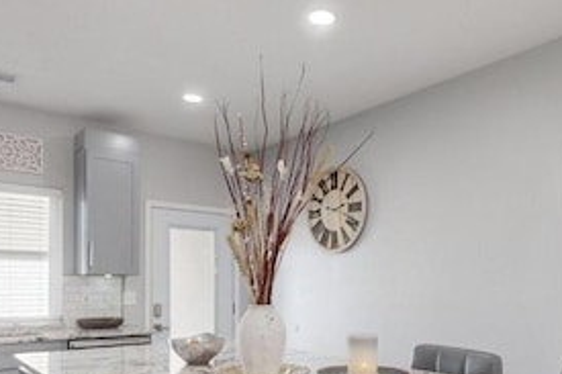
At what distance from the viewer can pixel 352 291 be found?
14.1 ft

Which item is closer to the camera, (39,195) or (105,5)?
(105,5)

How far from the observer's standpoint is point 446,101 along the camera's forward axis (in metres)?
3.75

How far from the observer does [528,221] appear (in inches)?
122

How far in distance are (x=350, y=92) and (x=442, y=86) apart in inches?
25.2

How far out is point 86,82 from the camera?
156 inches

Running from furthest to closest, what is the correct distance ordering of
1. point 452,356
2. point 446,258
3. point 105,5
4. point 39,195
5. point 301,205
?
1. point 39,195
2. point 446,258
3. point 105,5
4. point 452,356
5. point 301,205

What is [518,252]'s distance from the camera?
10.2 feet

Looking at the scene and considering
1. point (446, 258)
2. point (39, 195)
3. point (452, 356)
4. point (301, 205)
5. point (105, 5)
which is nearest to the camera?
point (301, 205)

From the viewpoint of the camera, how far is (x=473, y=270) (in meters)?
3.36

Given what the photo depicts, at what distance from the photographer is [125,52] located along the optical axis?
3.47m

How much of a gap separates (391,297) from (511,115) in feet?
4.94

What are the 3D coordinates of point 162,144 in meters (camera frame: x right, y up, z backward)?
(-1.08, 0.35, -5.21)

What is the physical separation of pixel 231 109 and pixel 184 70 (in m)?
0.73

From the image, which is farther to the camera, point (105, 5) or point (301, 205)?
point (105, 5)

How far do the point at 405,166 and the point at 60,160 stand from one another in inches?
109

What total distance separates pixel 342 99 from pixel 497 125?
119 centimetres

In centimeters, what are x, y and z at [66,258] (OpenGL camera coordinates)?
(-176, -62, -452)

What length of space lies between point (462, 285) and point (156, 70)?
243 cm

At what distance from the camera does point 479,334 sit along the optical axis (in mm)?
3245

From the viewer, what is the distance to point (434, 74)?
12.0 feet

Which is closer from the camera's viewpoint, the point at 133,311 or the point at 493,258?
the point at 493,258

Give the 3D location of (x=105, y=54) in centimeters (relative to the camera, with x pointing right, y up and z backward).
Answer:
(-104, 75, -350)
